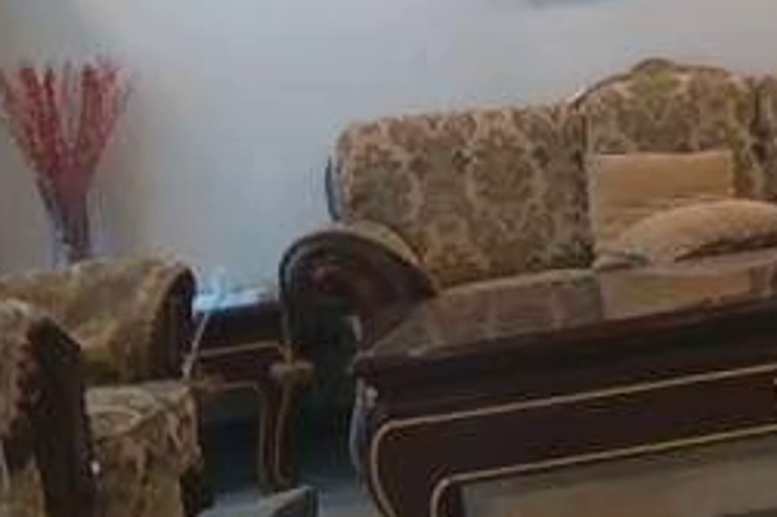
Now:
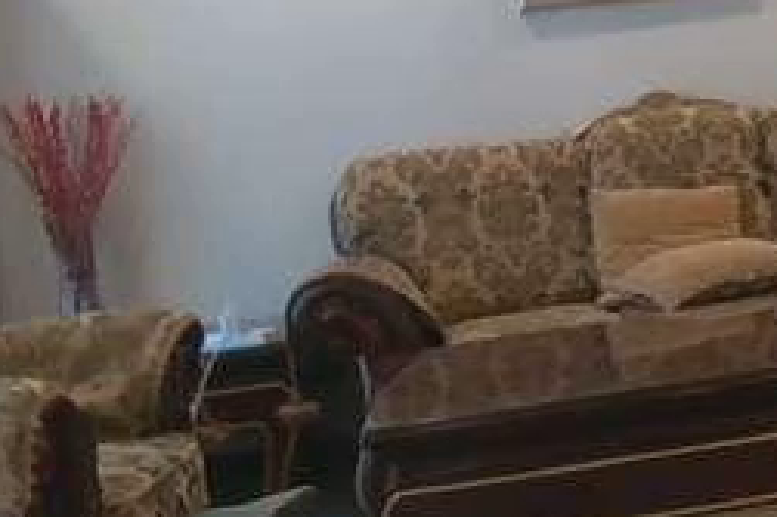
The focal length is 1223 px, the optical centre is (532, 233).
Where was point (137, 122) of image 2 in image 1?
[132, 89]
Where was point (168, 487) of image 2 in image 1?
[158, 425]
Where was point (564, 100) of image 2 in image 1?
[560, 68]
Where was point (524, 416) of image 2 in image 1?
[514, 346]
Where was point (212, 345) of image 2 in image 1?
[205, 304]
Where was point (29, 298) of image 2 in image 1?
[23, 262]
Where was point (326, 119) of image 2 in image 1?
[321, 86]
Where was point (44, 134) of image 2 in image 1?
[39, 99]
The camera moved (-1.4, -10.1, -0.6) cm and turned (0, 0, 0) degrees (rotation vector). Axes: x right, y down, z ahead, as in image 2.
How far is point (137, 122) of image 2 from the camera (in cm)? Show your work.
Same point in image 1: (132, 89)
Lens distortion: small
With the camera's turn undone = (132, 89) rotated by (0, 0, 0) degrees = (132, 89)
Shift in y = 89 - 122 = -33 px
Pixels from centre = 89 - 233 = -144 px
Depth = (focal length * move down - pixels from centre * move ahead) / shift = (1223 * (-10.1) - (-144) * (-0.6)) / (-33) = (-12352.3 - 86.4) / (-33) = -12438.7 / (-33) = 376.9 cm
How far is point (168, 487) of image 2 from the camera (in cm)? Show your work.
Same point in image 1: (158, 425)
Lens distortion: small
With the camera's turn undone = (158, 425) rotated by (0, 0, 0) degrees = (158, 425)
Shift in y = 425 - 487 = -62 px
Pixels from centre = 425 - 233 = 192 px
Depth = (focal length * move down - pixels from centre * move ahead) / shift = (1223 * (-10.1) - 192 * (-0.6)) / (-62) = (-12352.3 - (-115.2)) / (-62) = -12237.1 / (-62) = 197.4 cm
